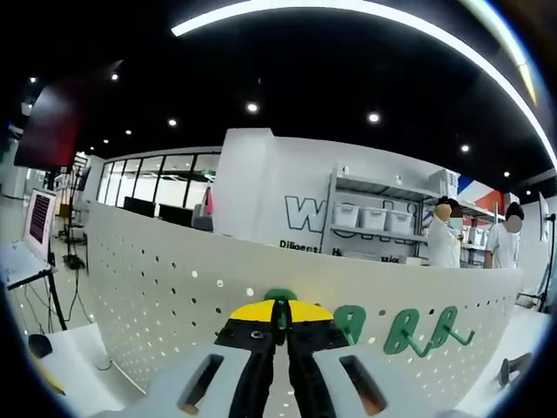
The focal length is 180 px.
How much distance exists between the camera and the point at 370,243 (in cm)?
229.9

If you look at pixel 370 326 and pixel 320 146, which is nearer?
pixel 370 326

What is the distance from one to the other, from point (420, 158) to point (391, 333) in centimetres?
342.3

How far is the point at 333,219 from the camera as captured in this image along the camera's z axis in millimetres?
1988

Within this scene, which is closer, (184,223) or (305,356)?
(305,356)

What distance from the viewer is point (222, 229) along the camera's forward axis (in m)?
2.493

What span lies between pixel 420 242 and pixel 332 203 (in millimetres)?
1595

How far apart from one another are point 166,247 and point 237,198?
7.999 feet

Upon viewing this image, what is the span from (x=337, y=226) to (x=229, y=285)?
1939mm

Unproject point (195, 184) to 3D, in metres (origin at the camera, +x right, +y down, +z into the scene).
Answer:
(-1.746, -0.638, 3.419)

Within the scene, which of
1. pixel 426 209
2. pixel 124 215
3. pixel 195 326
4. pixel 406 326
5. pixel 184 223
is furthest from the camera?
pixel 184 223

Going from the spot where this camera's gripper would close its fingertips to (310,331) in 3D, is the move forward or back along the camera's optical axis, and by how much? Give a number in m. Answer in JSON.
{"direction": "back", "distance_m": 0.054}

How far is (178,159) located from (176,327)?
4.360m

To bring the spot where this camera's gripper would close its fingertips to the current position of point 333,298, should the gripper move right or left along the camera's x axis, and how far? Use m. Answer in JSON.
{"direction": "right", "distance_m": 0.026}

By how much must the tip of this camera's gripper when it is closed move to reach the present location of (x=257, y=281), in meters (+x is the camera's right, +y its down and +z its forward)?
(-0.029, -0.007, 0.001)

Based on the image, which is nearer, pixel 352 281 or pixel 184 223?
pixel 352 281

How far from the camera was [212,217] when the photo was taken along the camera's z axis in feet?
8.268

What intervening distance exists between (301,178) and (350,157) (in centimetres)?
83.4

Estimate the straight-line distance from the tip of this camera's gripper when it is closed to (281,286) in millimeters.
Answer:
13

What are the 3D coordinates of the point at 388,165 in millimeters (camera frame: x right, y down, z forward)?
(1671, -788, 2446)

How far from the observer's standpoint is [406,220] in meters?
1.770

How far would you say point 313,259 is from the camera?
123mm

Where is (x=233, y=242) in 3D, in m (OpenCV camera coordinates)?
(-0.036, 0.020, 0.134)

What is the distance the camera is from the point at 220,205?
2.532 metres

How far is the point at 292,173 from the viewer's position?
2.642 meters

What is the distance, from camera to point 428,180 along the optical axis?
7.164 ft

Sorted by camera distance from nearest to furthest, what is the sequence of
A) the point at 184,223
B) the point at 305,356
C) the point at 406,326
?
the point at 305,356 → the point at 406,326 → the point at 184,223
